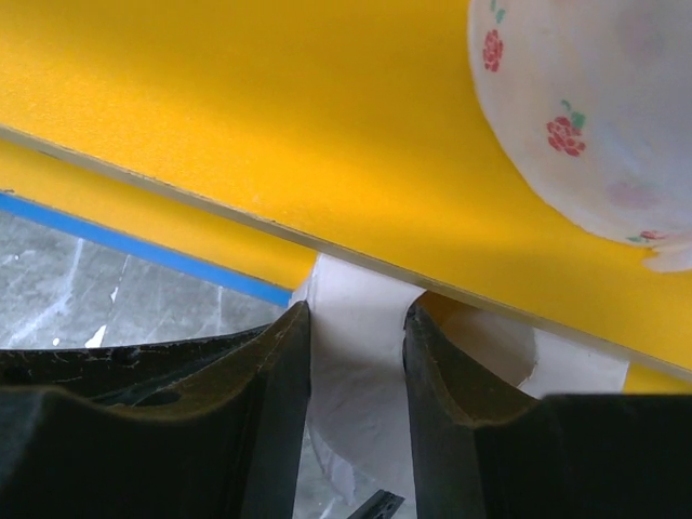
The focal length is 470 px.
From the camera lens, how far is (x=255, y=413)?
0.275ft

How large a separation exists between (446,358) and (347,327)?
48 mm

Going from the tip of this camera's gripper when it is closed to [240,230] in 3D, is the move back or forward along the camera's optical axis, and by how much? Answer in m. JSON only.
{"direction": "forward", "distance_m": 0.093}

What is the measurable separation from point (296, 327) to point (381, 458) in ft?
0.178

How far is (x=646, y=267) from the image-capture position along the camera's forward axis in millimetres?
113

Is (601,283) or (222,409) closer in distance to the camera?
(222,409)

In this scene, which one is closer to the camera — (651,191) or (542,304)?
(651,191)

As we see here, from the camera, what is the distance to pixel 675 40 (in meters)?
0.065

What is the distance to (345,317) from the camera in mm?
140

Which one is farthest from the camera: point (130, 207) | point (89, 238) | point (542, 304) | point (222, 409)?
point (89, 238)

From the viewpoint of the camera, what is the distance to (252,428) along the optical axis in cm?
8.2

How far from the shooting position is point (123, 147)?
0.108 meters

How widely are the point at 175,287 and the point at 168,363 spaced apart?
0.218m

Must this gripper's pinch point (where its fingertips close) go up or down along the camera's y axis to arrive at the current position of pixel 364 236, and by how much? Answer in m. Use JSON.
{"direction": "up", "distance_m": 0.023}

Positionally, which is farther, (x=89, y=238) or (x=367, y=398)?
(x=89, y=238)

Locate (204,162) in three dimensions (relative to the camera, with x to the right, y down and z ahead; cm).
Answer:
(-3.2, -2.2, 10.9)

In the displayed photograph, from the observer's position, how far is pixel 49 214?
360mm

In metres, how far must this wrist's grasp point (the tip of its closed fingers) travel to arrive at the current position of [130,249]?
0.275

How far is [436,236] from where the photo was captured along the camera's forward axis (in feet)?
0.364

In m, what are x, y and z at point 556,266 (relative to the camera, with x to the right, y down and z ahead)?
(0.052, 0.002, 0.112)

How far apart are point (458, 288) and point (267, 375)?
0.048 m

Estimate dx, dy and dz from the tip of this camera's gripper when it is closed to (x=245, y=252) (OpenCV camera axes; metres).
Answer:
(-0.054, -0.022, 0.094)

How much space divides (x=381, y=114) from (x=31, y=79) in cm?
7.9

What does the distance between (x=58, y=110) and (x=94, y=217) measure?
146 millimetres

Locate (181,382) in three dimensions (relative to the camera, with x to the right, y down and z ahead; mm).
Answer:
(-31, 23, 90)

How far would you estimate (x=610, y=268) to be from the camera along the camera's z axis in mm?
113

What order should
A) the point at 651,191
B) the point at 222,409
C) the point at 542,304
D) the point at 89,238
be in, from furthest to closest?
the point at 89,238 > the point at 542,304 > the point at 651,191 > the point at 222,409
